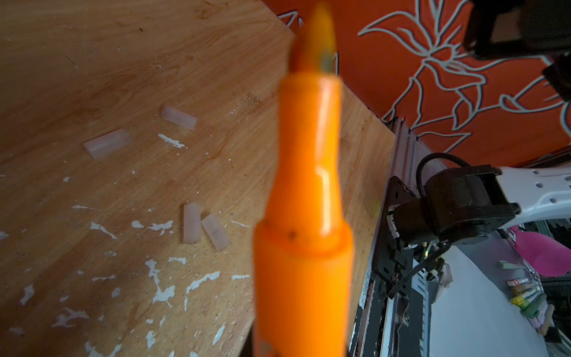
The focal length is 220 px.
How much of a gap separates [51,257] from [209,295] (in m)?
0.120

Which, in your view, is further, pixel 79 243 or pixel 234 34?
pixel 234 34

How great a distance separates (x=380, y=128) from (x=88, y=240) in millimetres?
510

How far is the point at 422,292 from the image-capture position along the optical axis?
1.133ft

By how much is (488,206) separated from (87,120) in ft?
1.439

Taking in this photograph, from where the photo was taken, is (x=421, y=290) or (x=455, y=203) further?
(x=421, y=290)

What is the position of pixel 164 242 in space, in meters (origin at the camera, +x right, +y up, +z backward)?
(-0.112, -0.056, -0.206)

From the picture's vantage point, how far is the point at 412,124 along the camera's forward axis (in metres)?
0.567

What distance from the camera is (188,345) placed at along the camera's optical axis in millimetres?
185

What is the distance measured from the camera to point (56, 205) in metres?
0.181

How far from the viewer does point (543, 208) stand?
238 millimetres

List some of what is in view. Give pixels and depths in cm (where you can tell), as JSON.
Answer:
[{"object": "orange pen", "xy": [305, 205]}, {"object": "table among white paint flecks", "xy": [162, 293], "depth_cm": 19.0}]

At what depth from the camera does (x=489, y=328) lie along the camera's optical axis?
39.0 cm

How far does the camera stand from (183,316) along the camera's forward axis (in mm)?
191

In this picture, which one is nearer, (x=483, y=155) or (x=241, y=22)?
(x=241, y=22)

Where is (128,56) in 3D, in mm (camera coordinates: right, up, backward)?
(-189, 138, -264)

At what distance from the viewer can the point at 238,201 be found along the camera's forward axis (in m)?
0.257

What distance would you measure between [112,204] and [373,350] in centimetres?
22.6
